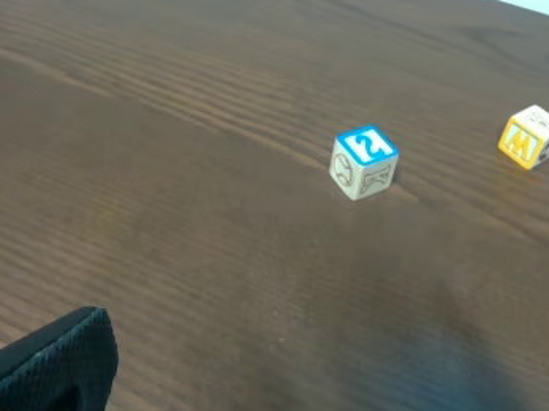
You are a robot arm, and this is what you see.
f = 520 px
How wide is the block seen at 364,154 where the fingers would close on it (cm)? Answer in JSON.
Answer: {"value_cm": 4.4}
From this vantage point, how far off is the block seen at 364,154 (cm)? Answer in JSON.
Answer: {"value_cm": 30.4}
